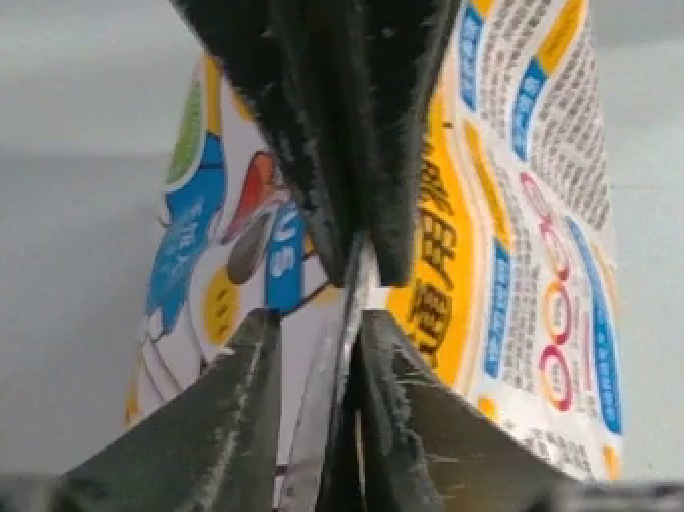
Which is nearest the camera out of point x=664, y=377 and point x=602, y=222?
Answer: point x=602, y=222
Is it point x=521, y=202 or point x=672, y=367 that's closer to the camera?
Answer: point x=521, y=202
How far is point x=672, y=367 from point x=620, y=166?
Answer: 11.1 centimetres
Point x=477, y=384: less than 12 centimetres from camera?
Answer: no
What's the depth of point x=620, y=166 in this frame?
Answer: 45.6 centimetres
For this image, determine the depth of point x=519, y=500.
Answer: 7.3 centimetres
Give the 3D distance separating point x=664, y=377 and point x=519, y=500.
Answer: 36.1 centimetres
